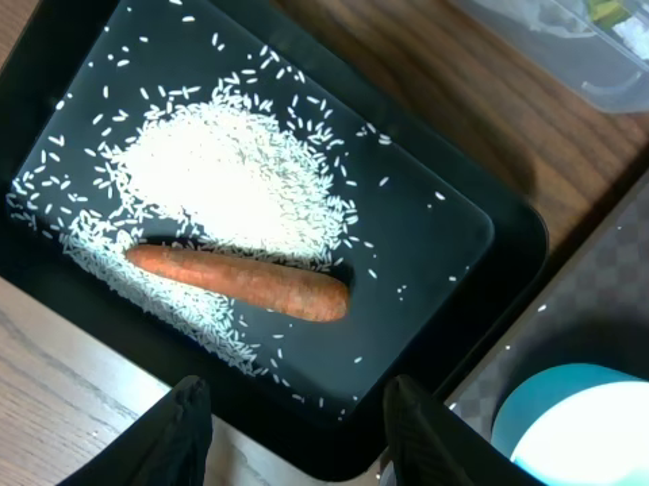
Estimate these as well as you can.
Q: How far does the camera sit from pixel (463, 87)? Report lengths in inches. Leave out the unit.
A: 9.9
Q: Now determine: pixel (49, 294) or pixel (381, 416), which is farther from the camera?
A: pixel (381, 416)
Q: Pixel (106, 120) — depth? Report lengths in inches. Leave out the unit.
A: 9.4
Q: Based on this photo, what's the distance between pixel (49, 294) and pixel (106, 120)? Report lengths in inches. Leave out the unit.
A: 4.0
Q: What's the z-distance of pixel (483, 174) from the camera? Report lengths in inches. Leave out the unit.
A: 8.6
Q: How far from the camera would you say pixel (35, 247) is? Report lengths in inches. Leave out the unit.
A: 9.6
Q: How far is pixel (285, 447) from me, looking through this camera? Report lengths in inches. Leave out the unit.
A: 9.7
